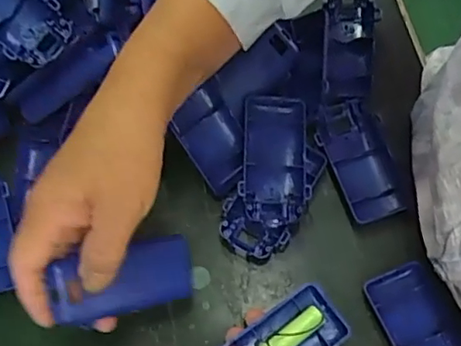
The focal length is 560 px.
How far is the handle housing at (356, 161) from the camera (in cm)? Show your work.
Endpoints: (336, 103), (382, 219)
Real size ≈ 9.5 cm
Size in the image = √((382 − 336)² + (219 − 103)²) = 125 px
Distance = focal length × real size / size in the image = 560 × 9.5 / 125 = 42.6 cm
